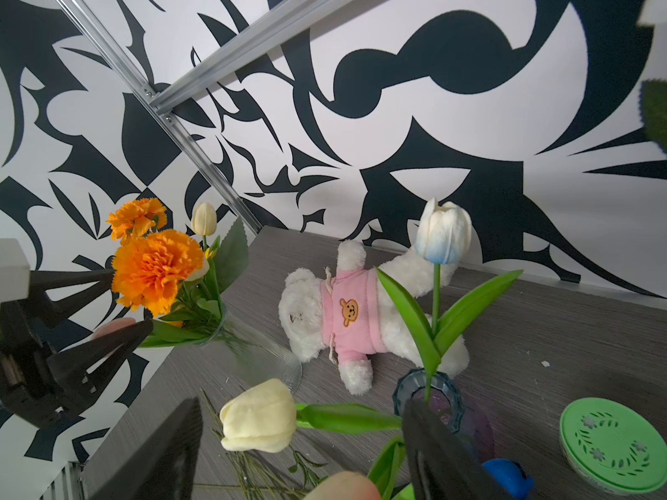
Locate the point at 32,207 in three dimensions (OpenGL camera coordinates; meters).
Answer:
(-0.610, 0.080, -0.520)

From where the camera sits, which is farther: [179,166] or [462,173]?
[179,166]

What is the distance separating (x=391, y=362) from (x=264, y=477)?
252 mm

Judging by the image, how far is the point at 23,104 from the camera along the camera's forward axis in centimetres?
49.3

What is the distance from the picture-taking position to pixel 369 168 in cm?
47.2

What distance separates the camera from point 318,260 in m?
0.661

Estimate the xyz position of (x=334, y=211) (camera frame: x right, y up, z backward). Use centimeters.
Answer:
(-0.1, 7.8, -61.8)

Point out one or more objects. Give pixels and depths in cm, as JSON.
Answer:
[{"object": "cream tulip", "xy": [259, 415], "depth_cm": 15.1}]

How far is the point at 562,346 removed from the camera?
36.5 centimetres

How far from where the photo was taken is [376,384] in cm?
42.9

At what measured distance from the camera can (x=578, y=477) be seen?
295 mm

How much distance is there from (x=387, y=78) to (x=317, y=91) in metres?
0.110

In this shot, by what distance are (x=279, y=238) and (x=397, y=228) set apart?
36.7 cm

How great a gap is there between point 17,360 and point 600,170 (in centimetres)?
55.0

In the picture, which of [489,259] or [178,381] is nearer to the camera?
[489,259]

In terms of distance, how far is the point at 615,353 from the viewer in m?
0.341

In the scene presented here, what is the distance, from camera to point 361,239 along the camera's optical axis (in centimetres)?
64.0

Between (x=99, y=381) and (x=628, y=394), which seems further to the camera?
(x=628, y=394)
